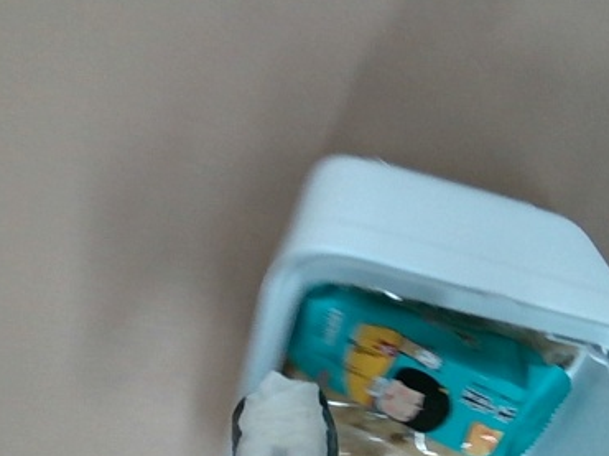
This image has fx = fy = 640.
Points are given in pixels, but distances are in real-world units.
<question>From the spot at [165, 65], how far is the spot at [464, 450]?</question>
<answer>The vector from the spot at [165, 65] to the spot at [464, 450] has a length of 219 millimetres.</answer>
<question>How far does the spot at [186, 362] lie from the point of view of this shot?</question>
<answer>The camera is separated from the spot at [186, 362] by 380 millimetres.</answer>
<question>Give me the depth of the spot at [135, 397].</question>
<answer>The camera is separated from the spot at [135, 397] by 396 millimetres.</answer>
